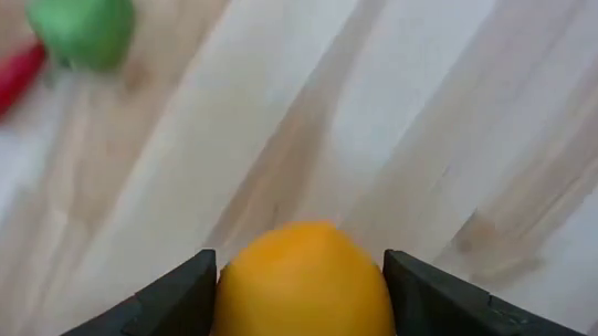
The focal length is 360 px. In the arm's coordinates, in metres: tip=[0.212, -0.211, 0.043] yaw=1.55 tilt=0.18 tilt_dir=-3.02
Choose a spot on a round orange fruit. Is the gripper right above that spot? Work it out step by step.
Round orange fruit: at (301, 315)
Where the gripper would land: (301, 264)
Gap right in the picture ≈ -0.002 m
Gap up in the picture ≈ -0.004 m
Picture right, in the arm's axes = (cos(yaw), sin(yaw)) = (cos(1.55), sin(1.55)) = (0.021, 1.000)
Picture up, in the arm's axes = (-sin(yaw), cos(yaw)) = (-1.000, 0.021)
Move = gap right * picture right + gap up * picture up = -0.002 * (0.021, 1.000) + (-0.004) * (-1.000, 0.021) = (0.004, -0.002) m
Goal = tip + move = (0.212, -0.211) + (0.004, -0.002) = (0.216, -0.213) m
Distance to move = sqrt(0.004^2 + (-0.002)^2) = 0.004 m
Lined up (within 0.02 m)? 0.004 < 0.02, so yes
